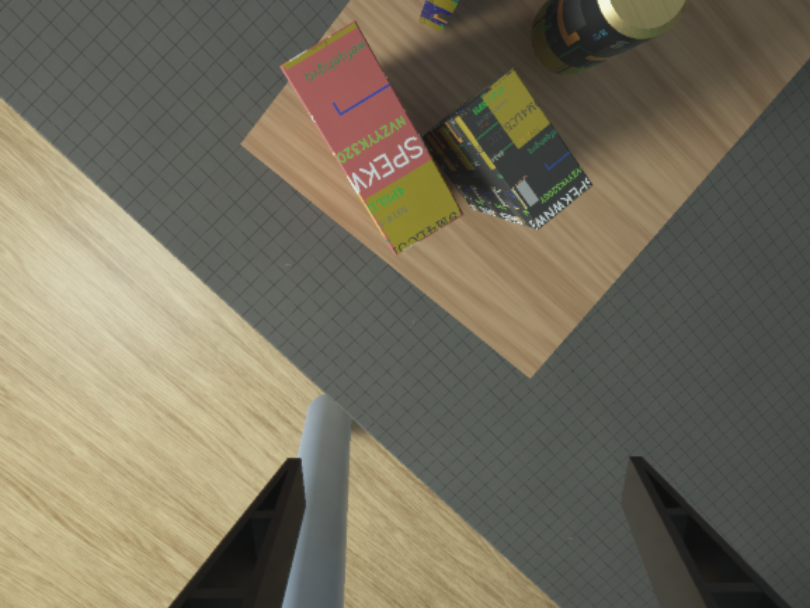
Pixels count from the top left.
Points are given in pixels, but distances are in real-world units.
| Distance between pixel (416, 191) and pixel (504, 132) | 0.052 metres |
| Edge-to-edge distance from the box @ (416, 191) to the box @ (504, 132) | 0.015 metres |
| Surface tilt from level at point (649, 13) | 0° |
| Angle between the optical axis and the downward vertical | 12° |
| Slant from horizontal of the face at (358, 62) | 0° |
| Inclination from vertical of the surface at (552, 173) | 90° |
